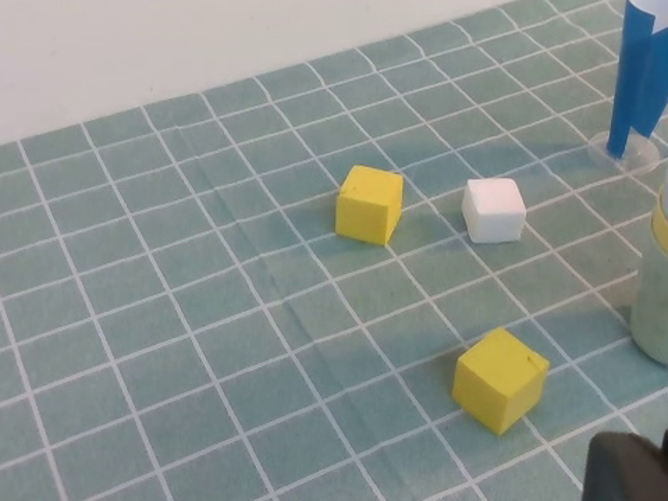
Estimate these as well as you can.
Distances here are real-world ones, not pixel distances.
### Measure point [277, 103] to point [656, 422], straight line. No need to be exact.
39 centimetres

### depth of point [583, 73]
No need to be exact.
73 centimetres

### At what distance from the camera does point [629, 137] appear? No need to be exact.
63 centimetres

